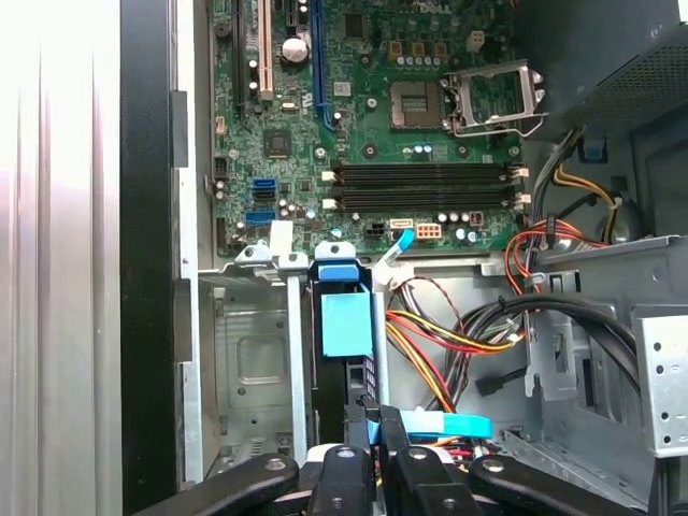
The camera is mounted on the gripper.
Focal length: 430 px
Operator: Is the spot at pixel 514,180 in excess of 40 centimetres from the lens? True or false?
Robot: false
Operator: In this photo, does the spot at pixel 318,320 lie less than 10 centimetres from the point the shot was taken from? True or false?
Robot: false
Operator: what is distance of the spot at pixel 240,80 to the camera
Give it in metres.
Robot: 0.320
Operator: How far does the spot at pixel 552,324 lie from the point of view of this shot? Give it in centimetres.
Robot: 29.0
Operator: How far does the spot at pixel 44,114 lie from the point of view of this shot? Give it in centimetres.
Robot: 32.9
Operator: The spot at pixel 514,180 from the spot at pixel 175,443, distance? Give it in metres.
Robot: 0.293
